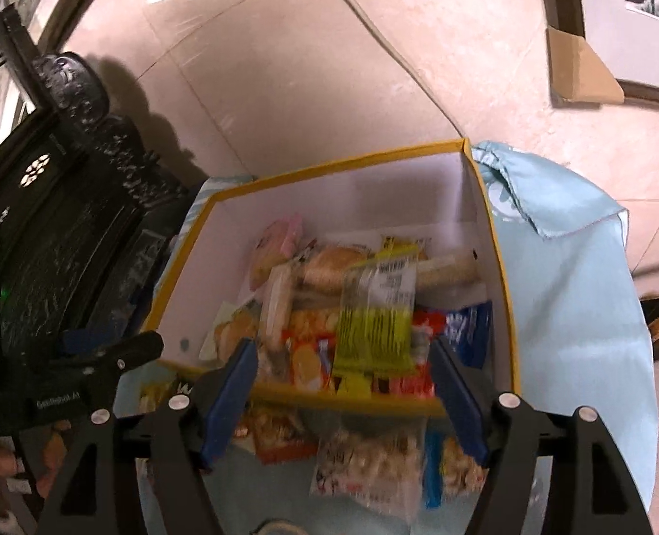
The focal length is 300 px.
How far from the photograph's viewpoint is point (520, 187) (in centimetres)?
29.1

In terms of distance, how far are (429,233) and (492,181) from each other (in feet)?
0.396

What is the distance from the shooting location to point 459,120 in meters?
0.320

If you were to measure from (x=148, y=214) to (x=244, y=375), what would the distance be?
519 mm

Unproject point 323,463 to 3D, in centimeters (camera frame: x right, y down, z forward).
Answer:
(-0.7, 16.4, 20.8)

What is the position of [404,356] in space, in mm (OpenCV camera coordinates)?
(54, 65, 203)

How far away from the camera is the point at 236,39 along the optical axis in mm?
278

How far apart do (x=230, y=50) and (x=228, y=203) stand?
0.213 meters

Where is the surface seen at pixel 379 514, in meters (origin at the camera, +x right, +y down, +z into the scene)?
(0.040, 0.216, 0.187)

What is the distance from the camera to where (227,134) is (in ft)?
1.358

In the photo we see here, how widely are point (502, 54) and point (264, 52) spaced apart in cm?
28.8

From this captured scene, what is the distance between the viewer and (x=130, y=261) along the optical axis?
44.5 centimetres

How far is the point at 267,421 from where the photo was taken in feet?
0.833

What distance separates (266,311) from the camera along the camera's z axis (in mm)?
296

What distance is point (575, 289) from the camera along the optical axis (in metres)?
0.223

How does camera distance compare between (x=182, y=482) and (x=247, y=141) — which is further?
(x=247, y=141)

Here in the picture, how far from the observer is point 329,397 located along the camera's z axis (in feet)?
0.518

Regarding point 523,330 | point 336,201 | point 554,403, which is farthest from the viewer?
point 336,201

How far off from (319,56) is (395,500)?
450 mm

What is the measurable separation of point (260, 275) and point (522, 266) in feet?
1.031

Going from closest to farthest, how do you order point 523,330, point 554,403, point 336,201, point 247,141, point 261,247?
point 554,403 → point 523,330 → point 336,201 → point 261,247 → point 247,141

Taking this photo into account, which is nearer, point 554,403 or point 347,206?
point 554,403

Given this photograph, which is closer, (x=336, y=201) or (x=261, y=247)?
(x=336, y=201)
